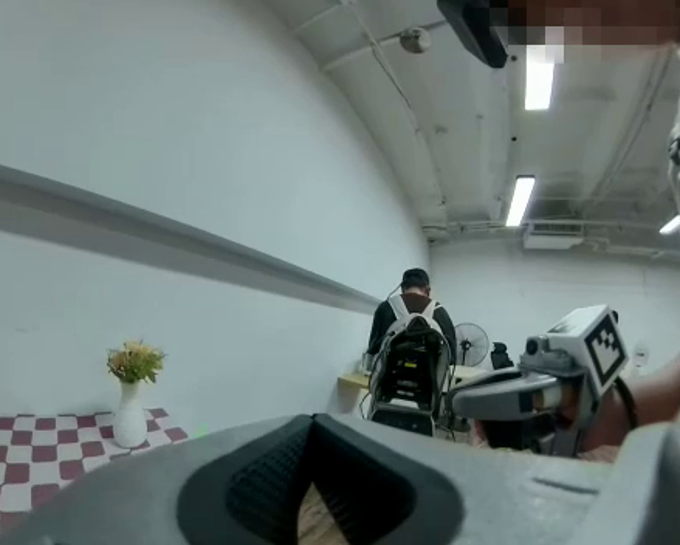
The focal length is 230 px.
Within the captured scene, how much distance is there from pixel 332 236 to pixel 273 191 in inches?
21.89

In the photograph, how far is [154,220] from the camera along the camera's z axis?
0.69 m

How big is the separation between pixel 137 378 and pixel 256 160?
1010mm

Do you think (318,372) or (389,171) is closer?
(318,372)

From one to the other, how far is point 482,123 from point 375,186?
1.44m

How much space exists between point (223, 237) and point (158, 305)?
376 mm

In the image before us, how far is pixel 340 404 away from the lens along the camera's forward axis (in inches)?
74.97

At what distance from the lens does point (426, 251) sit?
459.5 centimetres

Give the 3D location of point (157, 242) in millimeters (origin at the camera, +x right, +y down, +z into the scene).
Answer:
(-701, -139, 756)

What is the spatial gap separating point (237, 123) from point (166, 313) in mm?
893

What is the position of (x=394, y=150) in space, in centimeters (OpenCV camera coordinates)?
(63.8, -141.2, 261.0)

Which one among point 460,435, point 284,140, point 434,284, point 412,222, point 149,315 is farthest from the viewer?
point 434,284

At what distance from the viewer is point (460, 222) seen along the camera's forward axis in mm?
3935

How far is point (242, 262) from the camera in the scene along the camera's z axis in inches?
43.96

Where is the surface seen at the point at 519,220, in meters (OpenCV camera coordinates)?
(2.577, -0.803, 3.001)

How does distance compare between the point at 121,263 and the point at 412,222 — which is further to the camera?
the point at 412,222

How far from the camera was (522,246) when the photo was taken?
13.419ft

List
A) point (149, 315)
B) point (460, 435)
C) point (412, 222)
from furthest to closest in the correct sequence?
point (412, 222), point (460, 435), point (149, 315)

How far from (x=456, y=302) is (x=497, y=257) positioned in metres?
1.22

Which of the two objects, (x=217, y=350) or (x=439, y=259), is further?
(x=439, y=259)

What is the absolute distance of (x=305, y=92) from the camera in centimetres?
139.4

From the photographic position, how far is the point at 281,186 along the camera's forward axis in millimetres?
1170

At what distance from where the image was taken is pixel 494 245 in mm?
4322
